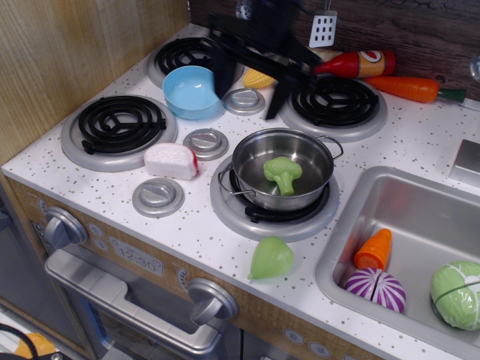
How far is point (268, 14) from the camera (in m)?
0.343
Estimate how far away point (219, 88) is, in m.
0.405
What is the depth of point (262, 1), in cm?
33.9
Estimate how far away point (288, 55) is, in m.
0.360
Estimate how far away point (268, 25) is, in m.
0.349
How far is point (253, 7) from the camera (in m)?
0.345
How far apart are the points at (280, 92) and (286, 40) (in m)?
0.042
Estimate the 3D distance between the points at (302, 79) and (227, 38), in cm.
7.1
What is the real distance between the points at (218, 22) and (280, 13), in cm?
5.8
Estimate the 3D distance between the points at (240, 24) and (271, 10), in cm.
4.3
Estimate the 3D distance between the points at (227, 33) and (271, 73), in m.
0.050
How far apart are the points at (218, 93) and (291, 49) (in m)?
0.079
